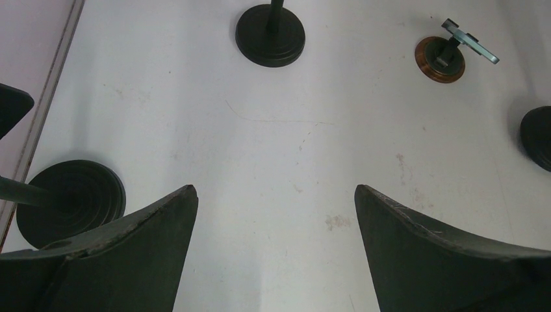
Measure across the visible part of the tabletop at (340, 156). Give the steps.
Real size ≈ 73.1 cm
Opposite edges: (34, 156), (524, 156)
Size in the image = 524 - 34 = 490 px
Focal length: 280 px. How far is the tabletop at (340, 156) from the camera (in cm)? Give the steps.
Depth = focal length × real size / size in the image = 280 × 73.1 / 490 = 41.8 cm
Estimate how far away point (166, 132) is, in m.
0.384
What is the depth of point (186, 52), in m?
0.425
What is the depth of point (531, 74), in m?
0.521
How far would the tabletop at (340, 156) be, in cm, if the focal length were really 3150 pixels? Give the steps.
Depth = focal length × real size / size in the image = 3150 × 73.1 / 490 = 469.9 cm
